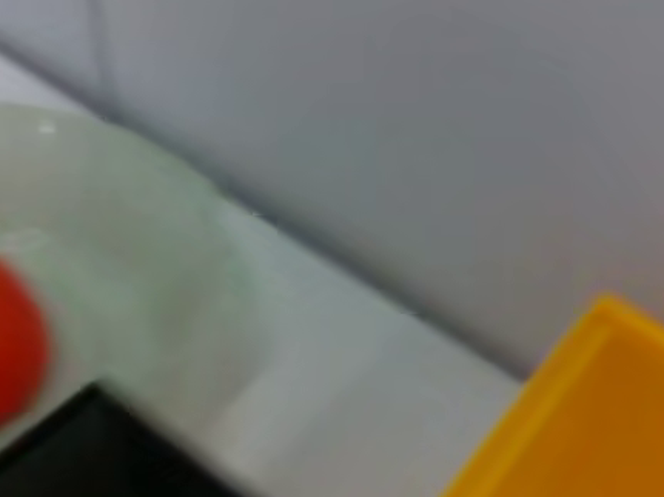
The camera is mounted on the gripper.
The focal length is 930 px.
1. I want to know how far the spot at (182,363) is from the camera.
406 mm.
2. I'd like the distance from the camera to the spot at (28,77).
543 mm.
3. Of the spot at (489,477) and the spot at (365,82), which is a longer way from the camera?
The spot at (365,82).
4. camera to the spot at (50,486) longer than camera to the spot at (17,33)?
No.
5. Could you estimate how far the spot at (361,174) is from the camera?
418 mm.
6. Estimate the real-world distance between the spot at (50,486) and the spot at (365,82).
196 mm.
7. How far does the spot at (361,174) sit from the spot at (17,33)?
224 mm.
